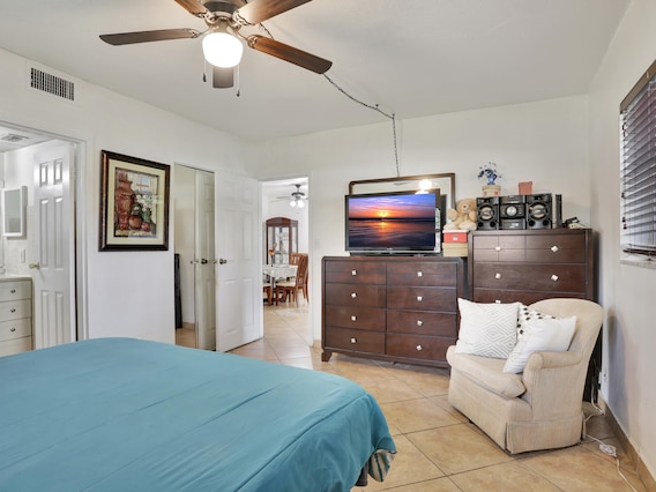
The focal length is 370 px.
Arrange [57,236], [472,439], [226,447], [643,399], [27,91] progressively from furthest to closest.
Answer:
[57,236], [27,91], [472,439], [643,399], [226,447]

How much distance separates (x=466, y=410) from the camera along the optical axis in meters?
2.41

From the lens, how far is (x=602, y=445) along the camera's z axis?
2.07 m

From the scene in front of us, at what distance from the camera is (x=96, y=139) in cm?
312

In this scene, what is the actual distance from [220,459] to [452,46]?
2.64 meters

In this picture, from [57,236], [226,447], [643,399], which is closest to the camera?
[226,447]

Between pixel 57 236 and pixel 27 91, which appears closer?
pixel 27 91

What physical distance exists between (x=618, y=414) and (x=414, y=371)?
1.60 m

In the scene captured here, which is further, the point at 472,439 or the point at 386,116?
the point at 386,116

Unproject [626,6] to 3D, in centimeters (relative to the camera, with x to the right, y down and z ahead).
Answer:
(165, -133, 199)

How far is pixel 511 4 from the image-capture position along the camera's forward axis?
6.56 ft

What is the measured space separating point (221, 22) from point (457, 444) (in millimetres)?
2649

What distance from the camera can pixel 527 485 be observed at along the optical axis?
177cm

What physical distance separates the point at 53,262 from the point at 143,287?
29.2 inches

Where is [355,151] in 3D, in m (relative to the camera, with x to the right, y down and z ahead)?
(0.31, -1.06, 4.15)

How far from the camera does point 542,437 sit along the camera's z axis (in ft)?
6.68

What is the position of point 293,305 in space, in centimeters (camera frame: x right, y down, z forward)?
(-65, 115, 720)

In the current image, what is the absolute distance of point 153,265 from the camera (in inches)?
140

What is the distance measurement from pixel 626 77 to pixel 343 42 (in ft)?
5.57

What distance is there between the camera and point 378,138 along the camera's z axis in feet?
13.2

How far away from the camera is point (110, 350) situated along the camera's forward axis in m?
1.73

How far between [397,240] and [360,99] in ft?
4.53

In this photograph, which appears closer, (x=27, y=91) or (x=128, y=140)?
(x=27, y=91)
